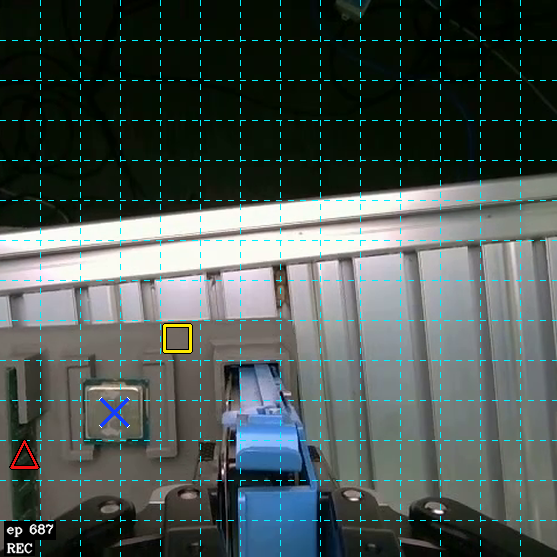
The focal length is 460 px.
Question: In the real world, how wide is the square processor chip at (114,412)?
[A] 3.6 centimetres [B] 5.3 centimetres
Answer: [A] 3.6 centimetres

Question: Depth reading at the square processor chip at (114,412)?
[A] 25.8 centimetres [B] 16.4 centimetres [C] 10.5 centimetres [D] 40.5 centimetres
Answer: [A] 25.8 centimetres

